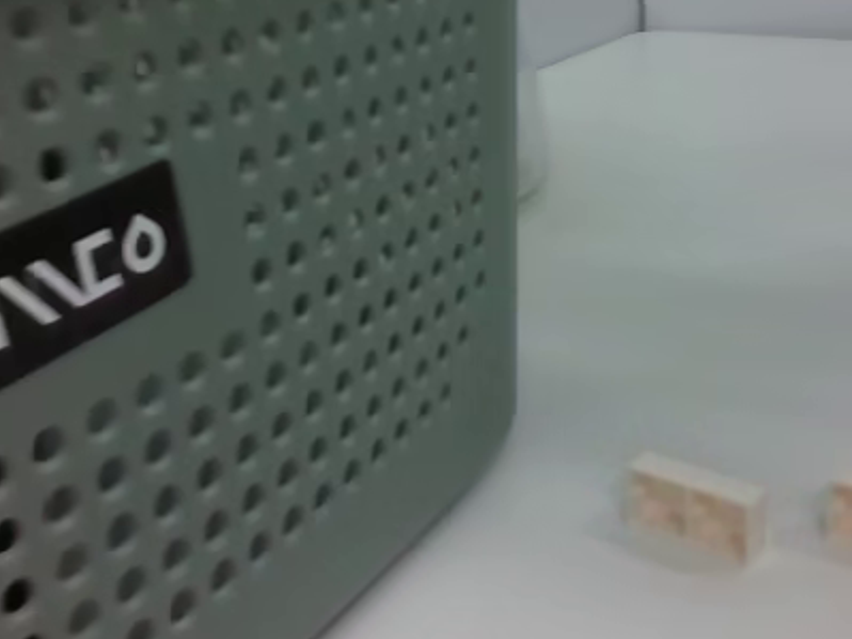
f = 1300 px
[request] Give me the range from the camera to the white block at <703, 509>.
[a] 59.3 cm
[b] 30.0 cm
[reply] b
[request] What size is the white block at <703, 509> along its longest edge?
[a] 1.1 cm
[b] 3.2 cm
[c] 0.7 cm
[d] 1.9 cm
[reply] b
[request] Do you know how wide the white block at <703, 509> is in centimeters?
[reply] 1.8 cm
